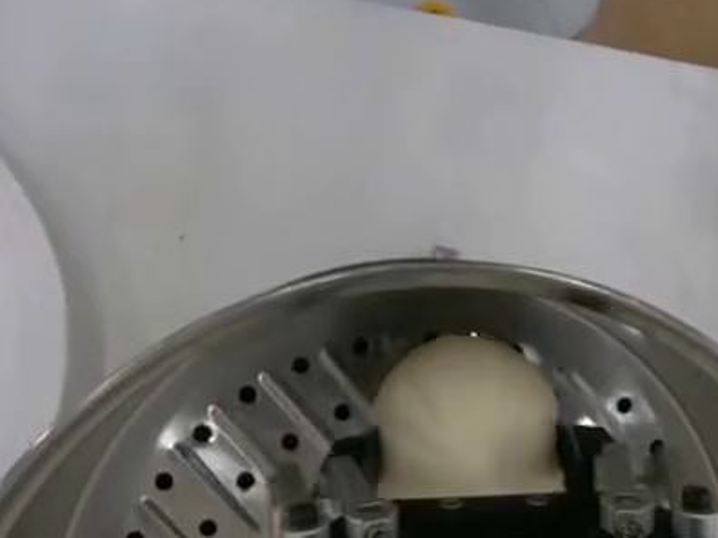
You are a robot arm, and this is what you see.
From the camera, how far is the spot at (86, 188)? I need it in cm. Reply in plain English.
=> Looking through the camera, the spot at (86, 188) is about 37.8 cm away.
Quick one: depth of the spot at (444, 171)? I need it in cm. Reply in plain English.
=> The spot at (444, 171) is at a depth of 38.5 cm.
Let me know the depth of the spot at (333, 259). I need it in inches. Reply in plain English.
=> From the lens, the spot at (333, 259) is about 15.1 in away.
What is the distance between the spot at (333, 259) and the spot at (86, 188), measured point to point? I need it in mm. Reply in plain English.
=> A string stretched from the spot at (333, 259) to the spot at (86, 188) would measure 149 mm.
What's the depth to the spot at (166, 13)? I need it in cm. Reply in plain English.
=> Looking through the camera, the spot at (166, 13) is about 37.7 cm away.
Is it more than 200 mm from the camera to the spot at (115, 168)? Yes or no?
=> Yes.
